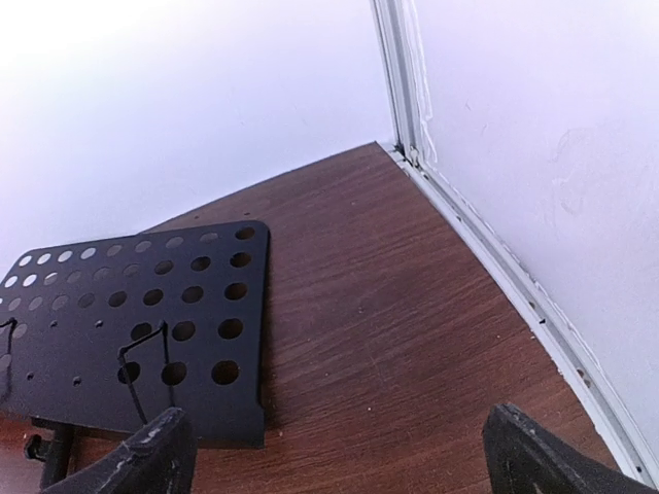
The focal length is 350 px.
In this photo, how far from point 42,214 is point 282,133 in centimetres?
38.4

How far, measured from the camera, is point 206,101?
0.384 m

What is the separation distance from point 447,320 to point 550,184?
0.137 metres

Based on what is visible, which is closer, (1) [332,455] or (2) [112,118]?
(1) [332,455]

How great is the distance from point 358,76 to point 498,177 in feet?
0.733

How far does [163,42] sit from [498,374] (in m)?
0.463

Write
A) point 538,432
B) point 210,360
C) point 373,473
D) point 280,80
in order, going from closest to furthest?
point 538,432 → point 373,473 → point 210,360 → point 280,80

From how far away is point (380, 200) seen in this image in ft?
1.242

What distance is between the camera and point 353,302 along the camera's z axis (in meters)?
0.291

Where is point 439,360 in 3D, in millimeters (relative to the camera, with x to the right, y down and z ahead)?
(75, 83, 234)

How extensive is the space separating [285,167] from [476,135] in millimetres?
254

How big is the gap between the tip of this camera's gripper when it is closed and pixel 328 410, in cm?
14.9

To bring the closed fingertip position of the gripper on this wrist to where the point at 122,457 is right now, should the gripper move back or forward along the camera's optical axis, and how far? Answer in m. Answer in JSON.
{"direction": "back", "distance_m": 0.032}

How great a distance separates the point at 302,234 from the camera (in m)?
0.369

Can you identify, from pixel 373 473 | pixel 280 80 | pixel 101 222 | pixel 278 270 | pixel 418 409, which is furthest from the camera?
pixel 101 222

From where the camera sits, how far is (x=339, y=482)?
0.618 ft

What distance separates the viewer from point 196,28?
326mm

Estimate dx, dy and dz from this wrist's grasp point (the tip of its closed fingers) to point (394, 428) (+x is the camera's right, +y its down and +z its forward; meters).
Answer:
(0.038, 0.067, 0.115)

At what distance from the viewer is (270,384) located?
252 millimetres

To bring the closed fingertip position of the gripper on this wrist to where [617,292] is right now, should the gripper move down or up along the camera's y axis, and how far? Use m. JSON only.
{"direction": "up", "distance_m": 0.021}

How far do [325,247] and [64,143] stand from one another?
37.2 centimetres

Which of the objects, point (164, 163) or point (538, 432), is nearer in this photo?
point (538, 432)

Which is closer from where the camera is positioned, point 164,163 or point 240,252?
point 240,252

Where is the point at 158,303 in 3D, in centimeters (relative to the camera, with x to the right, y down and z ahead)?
(-16.9, 5.6, 30.3)

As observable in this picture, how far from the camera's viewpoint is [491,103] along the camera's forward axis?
276 mm

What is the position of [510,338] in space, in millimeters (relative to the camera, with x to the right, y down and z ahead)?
(130, 69, 230)

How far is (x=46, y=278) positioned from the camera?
34.0cm
